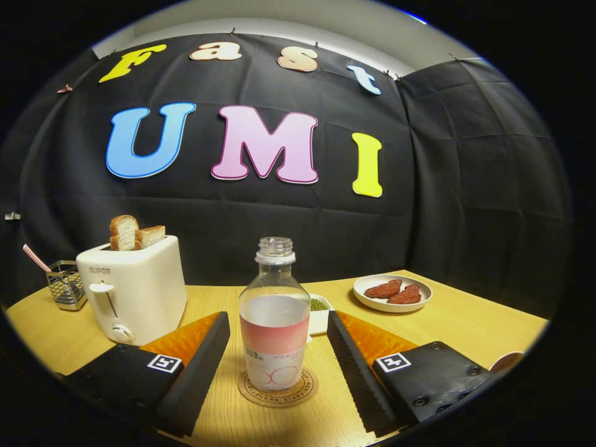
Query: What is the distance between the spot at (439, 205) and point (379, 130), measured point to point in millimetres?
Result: about 501 millimetres
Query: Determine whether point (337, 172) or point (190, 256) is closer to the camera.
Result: point (190, 256)
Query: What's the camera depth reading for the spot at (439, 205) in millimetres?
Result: about 833 millimetres
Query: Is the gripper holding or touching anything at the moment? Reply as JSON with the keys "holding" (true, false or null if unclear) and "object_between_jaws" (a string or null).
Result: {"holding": false, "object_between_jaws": "clear plastic bottle with a pink and white label"}
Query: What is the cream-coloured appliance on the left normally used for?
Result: It is a toaster, normally used for browning slices of bread.
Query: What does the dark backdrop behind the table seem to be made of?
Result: It seems to be made of black fabric, with visible creases and folds.
